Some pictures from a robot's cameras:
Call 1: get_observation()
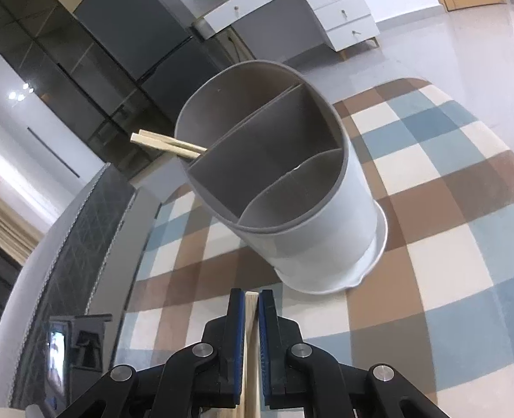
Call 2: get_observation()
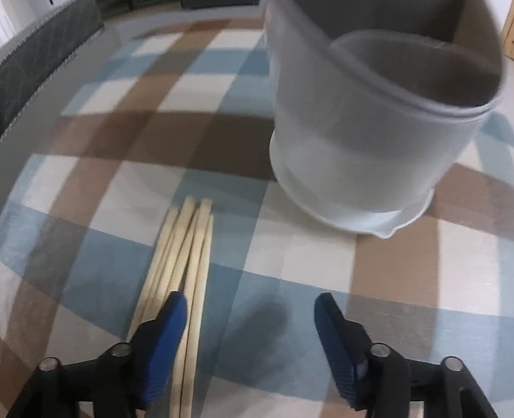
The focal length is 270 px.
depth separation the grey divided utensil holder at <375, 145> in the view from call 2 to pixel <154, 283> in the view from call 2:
0.06 m
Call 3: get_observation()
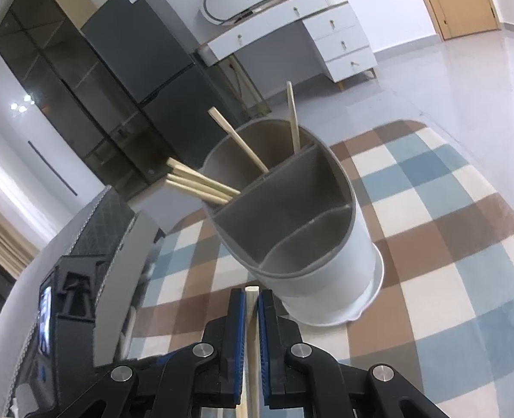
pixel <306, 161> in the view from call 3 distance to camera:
0.21 m
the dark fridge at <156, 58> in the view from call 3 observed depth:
1.40 m
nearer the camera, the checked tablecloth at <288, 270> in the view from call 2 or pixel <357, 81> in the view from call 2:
pixel <357, 81> in the view from call 2
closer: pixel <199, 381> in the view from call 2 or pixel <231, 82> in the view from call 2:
pixel <199, 381> in the view from call 2
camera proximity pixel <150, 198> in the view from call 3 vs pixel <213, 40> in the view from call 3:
pixel <213, 40> in the view from call 3
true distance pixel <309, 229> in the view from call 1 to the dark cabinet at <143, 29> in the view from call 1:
1.74 m
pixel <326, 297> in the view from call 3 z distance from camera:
0.20 m
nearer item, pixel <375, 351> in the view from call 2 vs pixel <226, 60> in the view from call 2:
pixel <375, 351> in the view from call 2
